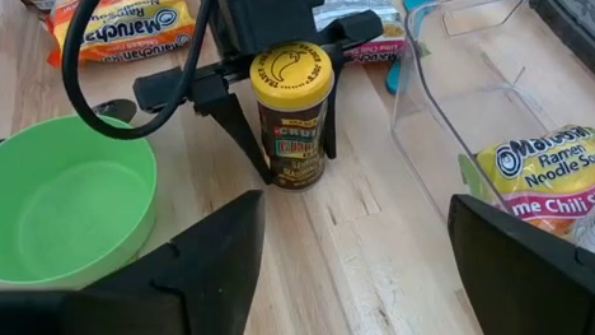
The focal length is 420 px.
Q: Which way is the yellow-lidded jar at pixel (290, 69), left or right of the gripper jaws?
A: left
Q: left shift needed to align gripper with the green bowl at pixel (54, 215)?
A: yes
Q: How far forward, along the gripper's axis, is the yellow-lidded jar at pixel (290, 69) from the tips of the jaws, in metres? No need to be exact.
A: 0.15 m
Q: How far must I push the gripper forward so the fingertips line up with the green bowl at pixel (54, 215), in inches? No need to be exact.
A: 6 in
